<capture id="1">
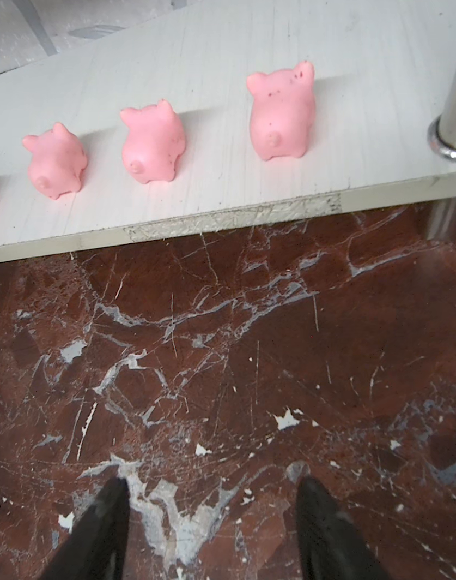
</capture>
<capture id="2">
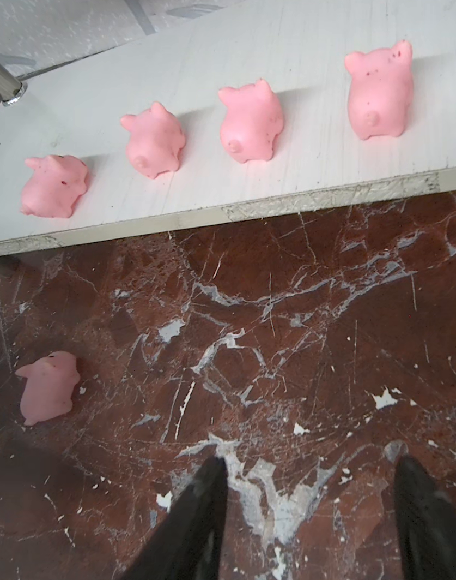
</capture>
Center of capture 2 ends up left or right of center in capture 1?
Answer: left
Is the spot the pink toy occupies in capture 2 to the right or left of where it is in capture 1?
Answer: right
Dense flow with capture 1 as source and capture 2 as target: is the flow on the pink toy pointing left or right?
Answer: right
